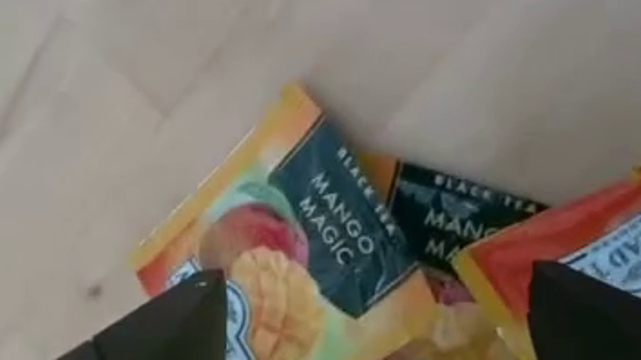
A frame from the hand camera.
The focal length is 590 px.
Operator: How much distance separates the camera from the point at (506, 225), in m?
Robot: 0.129 m
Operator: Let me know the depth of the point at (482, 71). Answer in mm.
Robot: 133 mm
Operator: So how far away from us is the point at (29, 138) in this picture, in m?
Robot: 0.179 m
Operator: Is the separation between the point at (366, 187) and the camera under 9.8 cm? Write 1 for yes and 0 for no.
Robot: 0
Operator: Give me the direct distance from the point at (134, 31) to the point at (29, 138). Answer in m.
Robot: 0.051 m
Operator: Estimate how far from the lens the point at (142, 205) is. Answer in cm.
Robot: 16.9 cm
